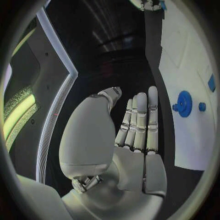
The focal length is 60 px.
Input: Find the real distance, not the image one, between the spot at pixel (61, 69) and the spot at pixel (54, 111). Round it.
Output: 80 centimetres
Input: Estimate depth: the spot at pixel (61, 69). Round it.
Output: 108 centimetres
Input: Camera distance of the spot at pixel (62, 58)? Round it.
Output: 101 centimetres
Input: Checking: how far is the spot at pixel (54, 111) from my camera right now? Round it.
Output: 102 centimetres
